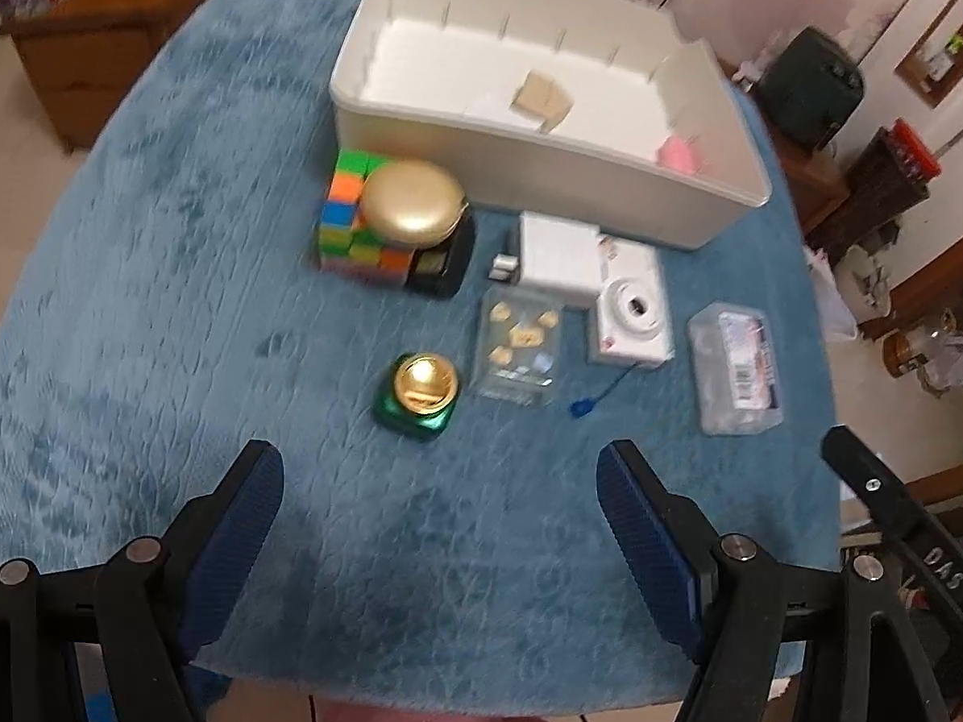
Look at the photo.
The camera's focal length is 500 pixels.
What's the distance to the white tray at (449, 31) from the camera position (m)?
That's 0.43 metres.
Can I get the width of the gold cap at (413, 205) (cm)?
Close to 5 centimetres.
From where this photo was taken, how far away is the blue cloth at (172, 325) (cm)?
The camera is 28 centimetres from the blue cloth at (172, 325).
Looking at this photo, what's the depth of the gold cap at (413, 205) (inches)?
Roughly 10 inches from the viewpoint.
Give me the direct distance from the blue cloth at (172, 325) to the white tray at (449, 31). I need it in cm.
About 37 centimetres.
